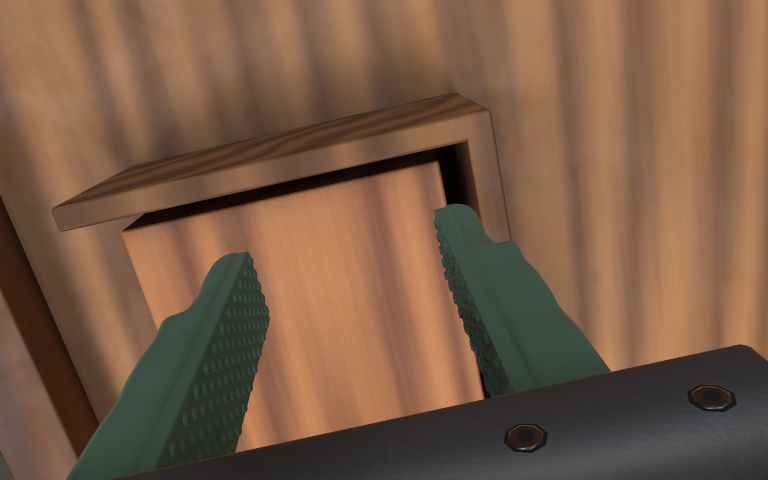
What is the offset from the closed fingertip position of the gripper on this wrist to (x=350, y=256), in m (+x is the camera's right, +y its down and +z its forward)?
(-0.008, 0.001, 0.141)

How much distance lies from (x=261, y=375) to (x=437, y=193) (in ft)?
0.476

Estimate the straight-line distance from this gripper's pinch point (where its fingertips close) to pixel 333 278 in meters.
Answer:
0.146

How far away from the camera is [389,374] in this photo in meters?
0.349

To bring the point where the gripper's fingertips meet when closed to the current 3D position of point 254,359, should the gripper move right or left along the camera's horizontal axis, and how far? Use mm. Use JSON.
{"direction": "left", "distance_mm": 24}

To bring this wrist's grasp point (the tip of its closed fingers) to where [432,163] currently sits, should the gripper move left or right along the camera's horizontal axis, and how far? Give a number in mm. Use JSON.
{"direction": "right", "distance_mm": 36}

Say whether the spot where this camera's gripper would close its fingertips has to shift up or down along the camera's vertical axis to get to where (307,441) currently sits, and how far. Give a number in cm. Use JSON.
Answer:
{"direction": "down", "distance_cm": 1.7}

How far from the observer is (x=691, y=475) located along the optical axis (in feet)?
0.188

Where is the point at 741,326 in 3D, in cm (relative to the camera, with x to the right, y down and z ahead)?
(26.9, 6.5, 45.4)

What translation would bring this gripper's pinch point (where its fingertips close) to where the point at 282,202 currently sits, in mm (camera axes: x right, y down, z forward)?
(-43, -27, 130)

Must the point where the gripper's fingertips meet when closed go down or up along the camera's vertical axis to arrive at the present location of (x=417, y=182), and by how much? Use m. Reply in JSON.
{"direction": "up", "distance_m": 0.038}

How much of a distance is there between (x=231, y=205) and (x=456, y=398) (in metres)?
0.170

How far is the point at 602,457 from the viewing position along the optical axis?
6.2 cm

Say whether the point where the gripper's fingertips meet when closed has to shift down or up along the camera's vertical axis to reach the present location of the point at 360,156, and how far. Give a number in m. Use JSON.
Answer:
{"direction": "up", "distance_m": 0.048}

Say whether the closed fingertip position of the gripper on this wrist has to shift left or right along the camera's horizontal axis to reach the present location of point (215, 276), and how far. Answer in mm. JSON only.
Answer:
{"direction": "left", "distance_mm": 36}

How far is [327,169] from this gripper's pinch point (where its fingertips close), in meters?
0.120

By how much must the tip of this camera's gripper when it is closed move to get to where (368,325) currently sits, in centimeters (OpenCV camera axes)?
(0.2, 4.0, 15.4)

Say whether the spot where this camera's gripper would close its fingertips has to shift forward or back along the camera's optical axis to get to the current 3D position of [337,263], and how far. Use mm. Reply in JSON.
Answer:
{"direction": "forward", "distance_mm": 142}

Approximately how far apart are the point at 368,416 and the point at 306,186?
0.141m

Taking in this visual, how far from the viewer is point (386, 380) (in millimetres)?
350
